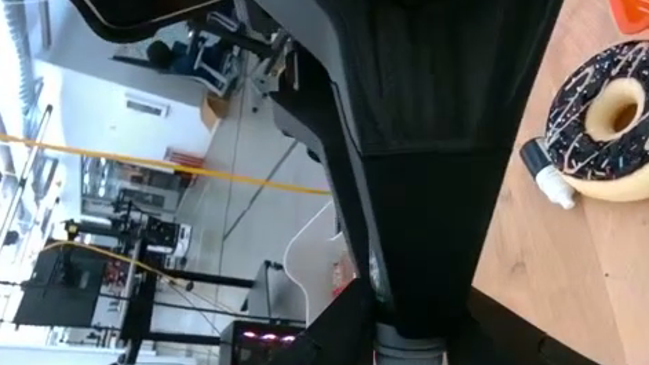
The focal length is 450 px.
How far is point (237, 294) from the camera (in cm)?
360.0
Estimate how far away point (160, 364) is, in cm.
286.3
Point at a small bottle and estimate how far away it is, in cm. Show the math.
Pixel: (551, 183)
Edge pixels: (527, 142), (568, 208)
Apparent span = √((568 − 527)² + (208 − 142)²) = 78 px
Real span ≈ 4.7 cm
Distance = focal length × real span / apparent span = 450 × 4.7 / 78 = 27.1 cm
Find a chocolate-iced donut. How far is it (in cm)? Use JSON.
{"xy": [638, 106], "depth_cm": 20.5}
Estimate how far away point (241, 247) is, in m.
4.309
